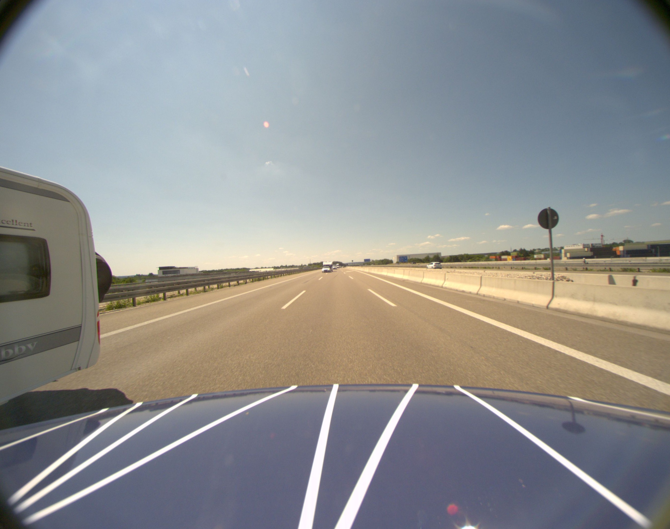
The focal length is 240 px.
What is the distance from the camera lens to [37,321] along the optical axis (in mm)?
2349

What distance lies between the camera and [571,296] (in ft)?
21.1

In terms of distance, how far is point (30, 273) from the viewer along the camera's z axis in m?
2.35

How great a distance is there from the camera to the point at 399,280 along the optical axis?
22.4 m

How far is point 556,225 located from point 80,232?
12.2 metres

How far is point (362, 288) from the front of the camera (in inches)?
634

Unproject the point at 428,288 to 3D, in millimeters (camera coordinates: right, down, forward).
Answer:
(5648, 1329, 14329)

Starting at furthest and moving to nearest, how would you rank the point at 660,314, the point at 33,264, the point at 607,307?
the point at 607,307
the point at 660,314
the point at 33,264

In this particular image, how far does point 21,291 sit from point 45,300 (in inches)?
11.6

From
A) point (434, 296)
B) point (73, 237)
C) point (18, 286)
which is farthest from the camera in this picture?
point (434, 296)

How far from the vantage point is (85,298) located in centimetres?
281

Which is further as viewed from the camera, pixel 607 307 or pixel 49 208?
pixel 607 307

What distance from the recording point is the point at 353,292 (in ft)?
45.7

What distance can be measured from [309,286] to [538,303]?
14699mm

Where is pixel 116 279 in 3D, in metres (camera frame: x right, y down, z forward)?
(-3.02, 0.16, 3.23)

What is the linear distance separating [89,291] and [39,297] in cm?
43

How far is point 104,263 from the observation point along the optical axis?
119 inches

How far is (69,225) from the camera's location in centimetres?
267

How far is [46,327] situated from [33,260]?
695 mm

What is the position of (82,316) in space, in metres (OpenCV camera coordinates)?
(-2.97, 0.57, 2.75)

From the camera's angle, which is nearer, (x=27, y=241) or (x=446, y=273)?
(x=27, y=241)

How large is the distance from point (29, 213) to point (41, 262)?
1.63 ft

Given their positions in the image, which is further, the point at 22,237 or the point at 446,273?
the point at 446,273
